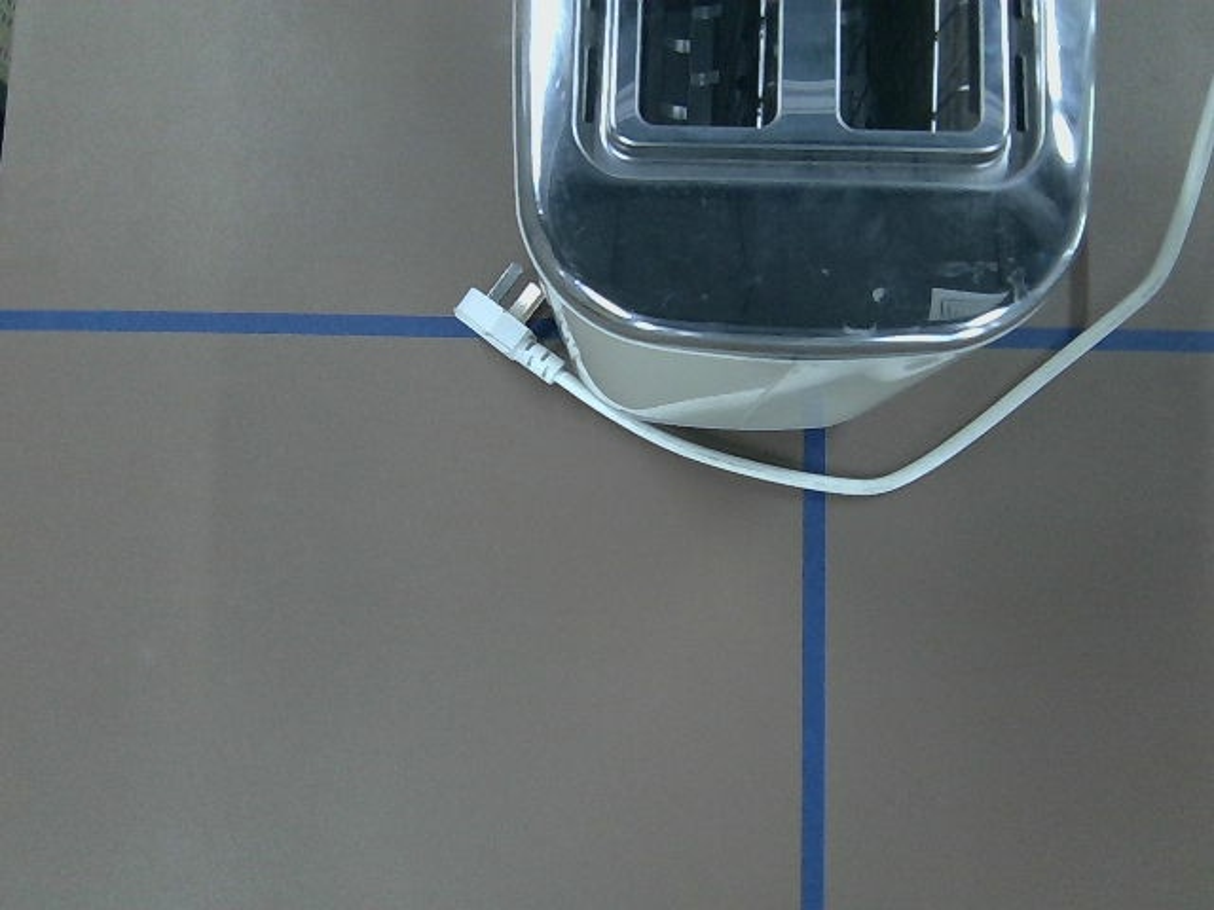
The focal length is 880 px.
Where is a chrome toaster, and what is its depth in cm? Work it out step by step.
Position in the image: (807, 171)
Endpoints: (518, 214), (1084, 214)
Size in pixels = 1084 - 518 = 566 px
Physical size ≈ 14.4 cm
Distance from the camera = focal length × physical size / size in pixels = 880 × 14.4 / 566 = 22.4 cm
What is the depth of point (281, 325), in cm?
41.1
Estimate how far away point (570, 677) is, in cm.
39.2
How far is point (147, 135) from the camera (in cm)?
42.2
